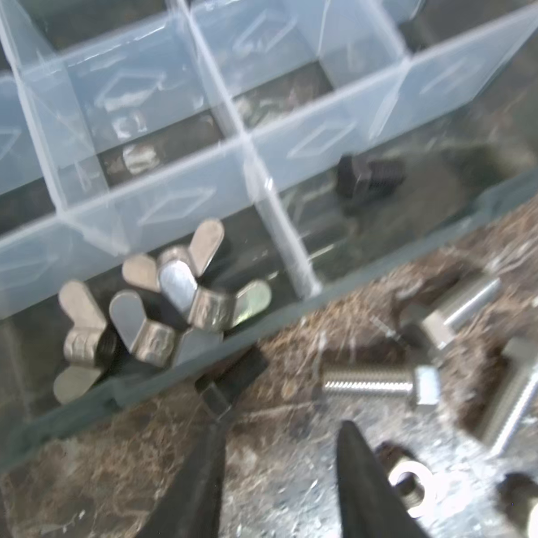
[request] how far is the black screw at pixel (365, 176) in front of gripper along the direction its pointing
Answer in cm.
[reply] The along-axis distance from the fingertips to the black screw at pixel (365, 176) works out to 8.9 cm.
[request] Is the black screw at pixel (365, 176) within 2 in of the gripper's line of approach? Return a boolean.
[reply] False
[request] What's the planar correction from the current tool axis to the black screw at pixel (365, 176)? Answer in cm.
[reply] The sideways and vertical offset from the gripper's axis to the black screw at pixel (365, 176) is 4.2 cm to the right and 5.8 cm up.
